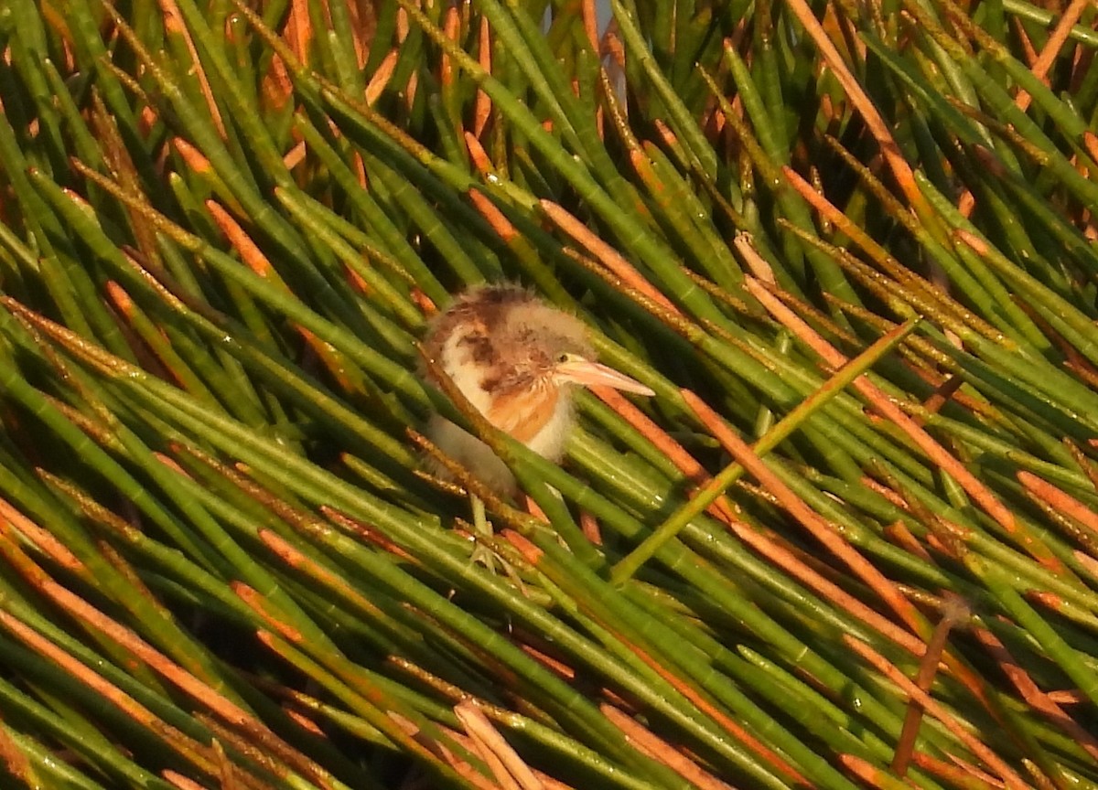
Q1. Distance of the bird from the lens (inches)?
A1. 40.6 in.

